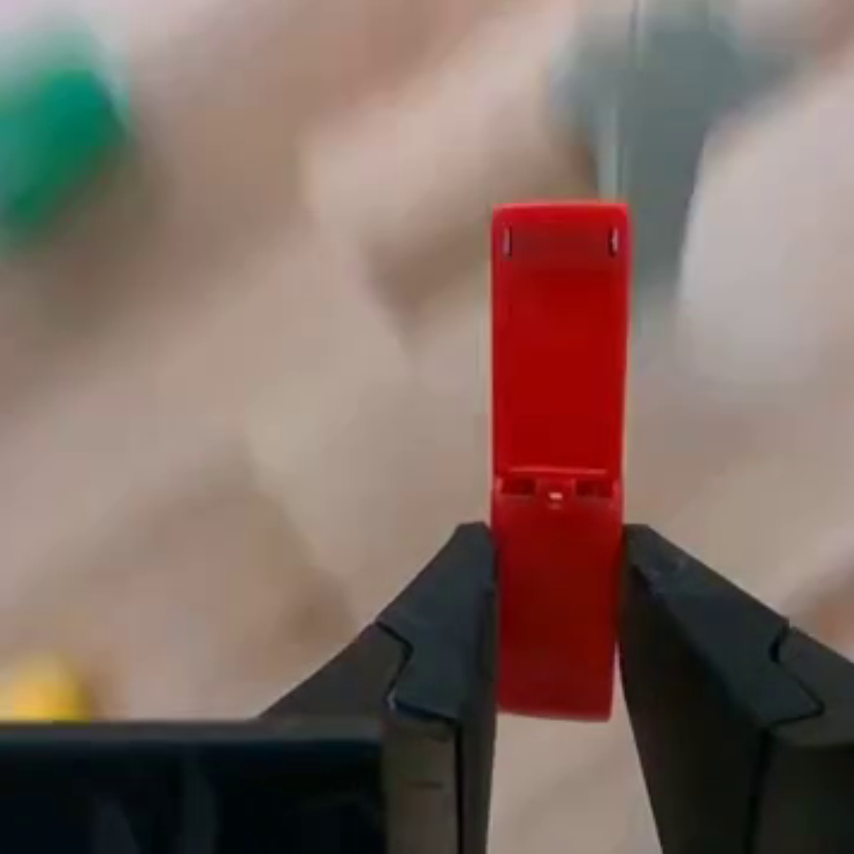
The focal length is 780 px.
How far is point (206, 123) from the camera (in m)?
0.16
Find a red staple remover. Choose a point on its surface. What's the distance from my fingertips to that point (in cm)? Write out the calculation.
Where the fingertips would meet: at (551, 567), depth ≈ 11.0 cm
Red staple remover: at (556, 240), depth ≈ 9.1 cm
Forward = object depth - fingertip depth = 9.1 - 11.0 = -1.9 cm
Right of the fingertips ≈ -0.1 cm
Down from the fingertips ≈ -4.1 cm
Distance = √(forward² + right² + down²) = √((-1.9)² + (-0.1)² + (-4.1)²) = 4.5 cm
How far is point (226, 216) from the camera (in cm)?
15.8
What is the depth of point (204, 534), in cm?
15.7
